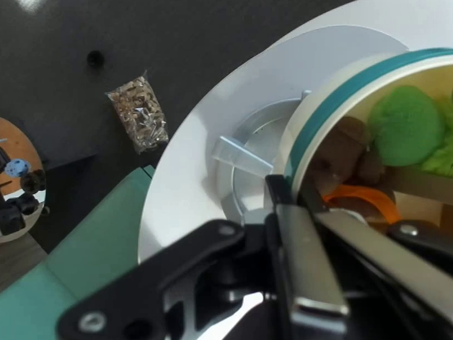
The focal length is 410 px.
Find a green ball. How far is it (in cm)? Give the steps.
Pixel: (405, 122)
Edge pixels: (390, 93), (423, 160)
Apparent span = sqrt((423 - 390)**2 + (160 - 93)**2) = 75 px
Real span ~ 3.3 cm
Depth = focal length * real span / apparent span = 410 * 3.3 / 75 = 18.0 cm
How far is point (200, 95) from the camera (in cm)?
155.4
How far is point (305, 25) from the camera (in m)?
0.726
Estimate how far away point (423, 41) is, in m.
0.690
